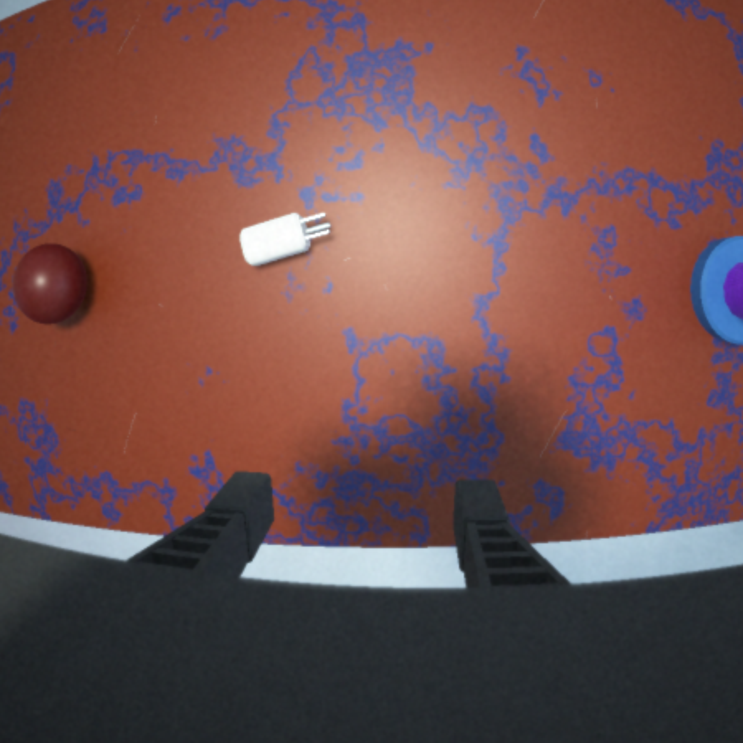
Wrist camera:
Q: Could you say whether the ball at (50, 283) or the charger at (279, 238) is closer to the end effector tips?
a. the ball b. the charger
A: b
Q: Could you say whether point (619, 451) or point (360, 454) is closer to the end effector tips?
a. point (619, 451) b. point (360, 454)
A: b
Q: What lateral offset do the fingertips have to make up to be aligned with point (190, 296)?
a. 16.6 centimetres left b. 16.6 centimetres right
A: a
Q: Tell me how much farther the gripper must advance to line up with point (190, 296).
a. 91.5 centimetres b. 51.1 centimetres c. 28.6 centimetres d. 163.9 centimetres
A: c
